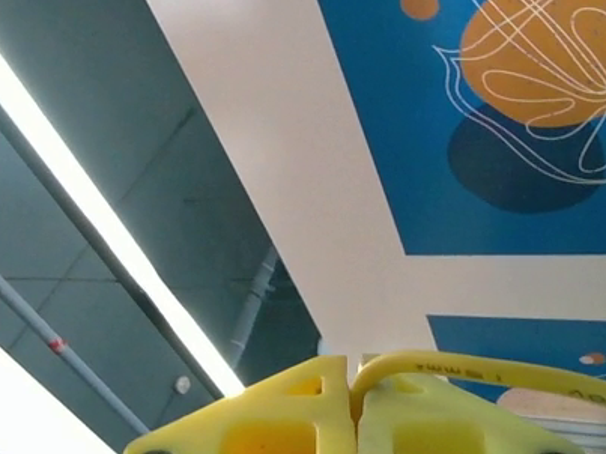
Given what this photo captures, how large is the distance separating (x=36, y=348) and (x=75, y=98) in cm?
117.5

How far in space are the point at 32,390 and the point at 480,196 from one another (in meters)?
1.60

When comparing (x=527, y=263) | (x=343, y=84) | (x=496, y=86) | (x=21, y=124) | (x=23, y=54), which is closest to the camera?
(x=496, y=86)

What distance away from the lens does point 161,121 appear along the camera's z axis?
343.4 cm

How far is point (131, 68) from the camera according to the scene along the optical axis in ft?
10.54

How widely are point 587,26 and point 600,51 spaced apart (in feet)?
0.10

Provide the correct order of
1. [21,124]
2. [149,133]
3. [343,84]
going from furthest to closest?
[149,133]
[21,124]
[343,84]

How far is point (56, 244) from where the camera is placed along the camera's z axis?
280.6 centimetres

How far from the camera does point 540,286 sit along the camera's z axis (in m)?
0.73

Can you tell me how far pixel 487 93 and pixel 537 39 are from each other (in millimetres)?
73

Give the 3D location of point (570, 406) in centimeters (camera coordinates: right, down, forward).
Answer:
(40.8, 27.3, 89.4)

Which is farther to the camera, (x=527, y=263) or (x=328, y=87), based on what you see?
(x=527, y=263)

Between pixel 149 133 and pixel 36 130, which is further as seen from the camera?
pixel 149 133

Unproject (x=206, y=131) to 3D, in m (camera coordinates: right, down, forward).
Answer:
(-0.597, -0.602, 3.717)

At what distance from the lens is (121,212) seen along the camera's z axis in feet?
10.37

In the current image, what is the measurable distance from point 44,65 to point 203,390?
2.05 m

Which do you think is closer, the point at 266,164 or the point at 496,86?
the point at 496,86

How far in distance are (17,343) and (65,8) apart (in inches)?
61.53

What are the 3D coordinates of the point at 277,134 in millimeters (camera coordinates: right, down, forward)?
(-29, -109, 690)

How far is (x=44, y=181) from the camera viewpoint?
196.1cm

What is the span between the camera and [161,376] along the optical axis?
3.48 m

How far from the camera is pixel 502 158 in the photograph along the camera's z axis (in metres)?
0.61

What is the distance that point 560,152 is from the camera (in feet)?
1.91
